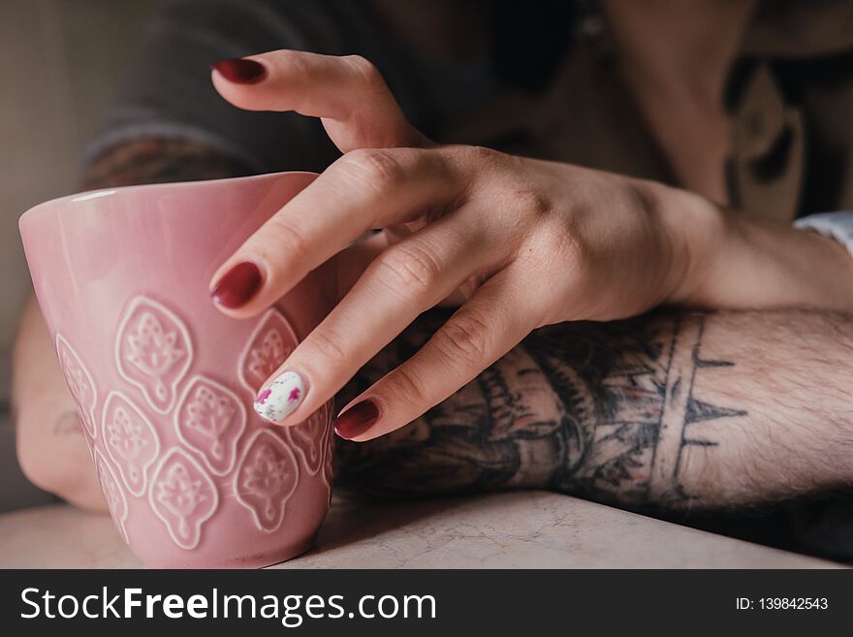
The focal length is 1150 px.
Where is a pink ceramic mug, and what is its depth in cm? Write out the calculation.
Position in the image: (182, 370)
Endpoints: (121, 190), (249, 565)
Span in the image = sqrt((249 - 121)^2 + (565 - 190)^2) = 396 px
Actual span: about 10.8 cm
Distance from the camera = focal length * actual span / span in the image = 1150 * 10.8 / 396 = 31.4 cm
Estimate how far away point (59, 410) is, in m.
0.46
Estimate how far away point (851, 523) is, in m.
0.40
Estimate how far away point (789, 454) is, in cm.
37.0
